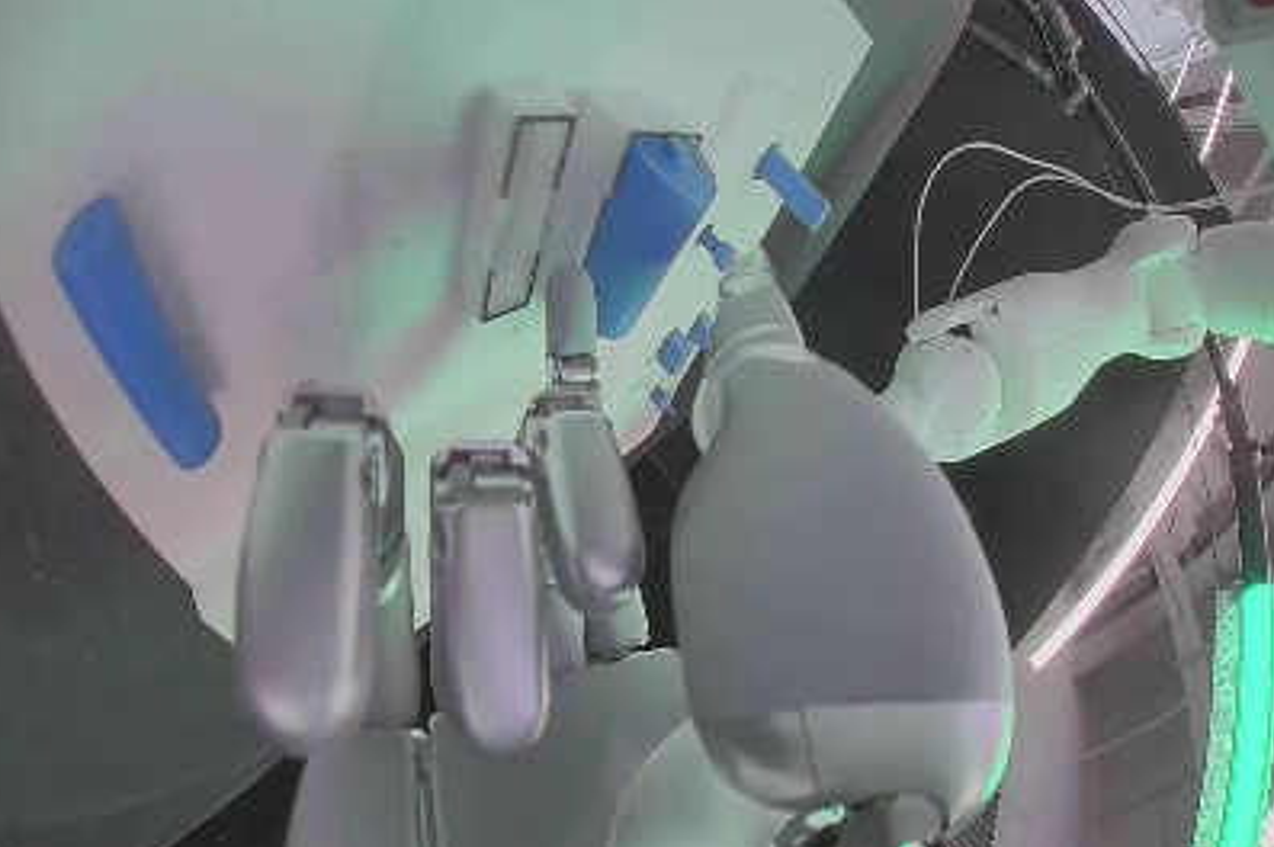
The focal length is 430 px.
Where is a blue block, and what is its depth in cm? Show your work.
Position in the image: (643, 226)
Opposite edges: (602, 219), (679, 250)
Apparent size = √((679 − 602)² + (250 − 219)²) = 83 px
Actual size ≈ 2.5 cm
Distance = focal length × actual size / apparent size = 430 × 2.5 / 83 = 13.0 cm
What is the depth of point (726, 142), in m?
0.187
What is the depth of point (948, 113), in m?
0.534
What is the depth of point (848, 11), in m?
0.192
